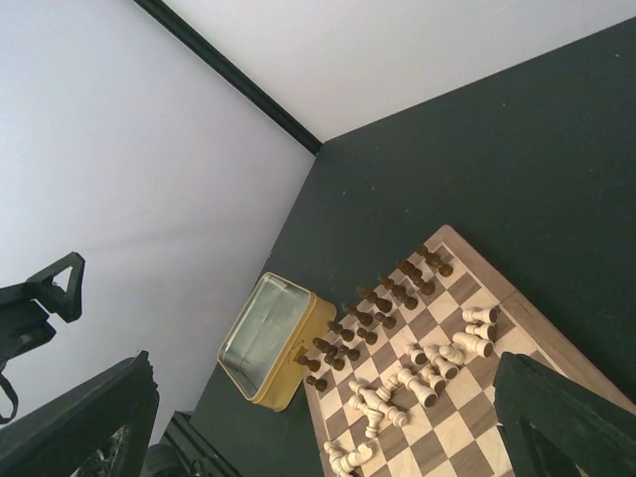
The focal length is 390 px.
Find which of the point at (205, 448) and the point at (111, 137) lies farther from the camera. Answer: the point at (111, 137)
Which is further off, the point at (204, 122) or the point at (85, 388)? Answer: the point at (204, 122)
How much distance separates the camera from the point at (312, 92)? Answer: 906 millimeters
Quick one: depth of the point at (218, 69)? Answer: 911 millimeters
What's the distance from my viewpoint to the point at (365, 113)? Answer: 896 millimeters
